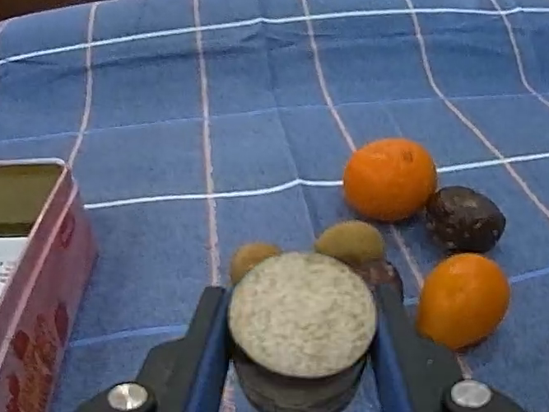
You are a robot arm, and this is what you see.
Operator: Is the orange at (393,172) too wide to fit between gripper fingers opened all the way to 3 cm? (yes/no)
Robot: yes
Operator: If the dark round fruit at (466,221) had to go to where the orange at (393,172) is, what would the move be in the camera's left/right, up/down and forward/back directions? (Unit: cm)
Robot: left: 3.2; up: 2.2; forward: 1.4
